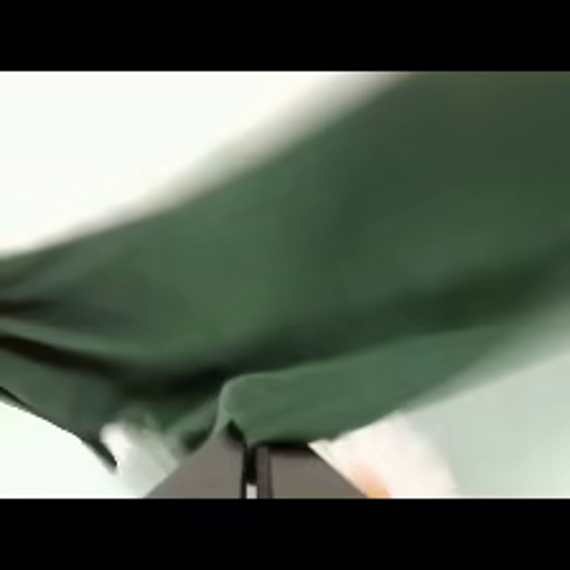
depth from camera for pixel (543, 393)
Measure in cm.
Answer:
Roughly 26.2 cm.
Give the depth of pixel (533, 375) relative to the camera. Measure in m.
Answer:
Roughly 0.266 m.
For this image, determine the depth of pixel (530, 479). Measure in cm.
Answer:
Roughly 26.8 cm.
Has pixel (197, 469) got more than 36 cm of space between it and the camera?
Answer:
No.
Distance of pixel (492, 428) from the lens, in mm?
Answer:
Roughly 281 mm.
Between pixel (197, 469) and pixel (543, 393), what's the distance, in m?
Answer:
Roughly 0.186 m.
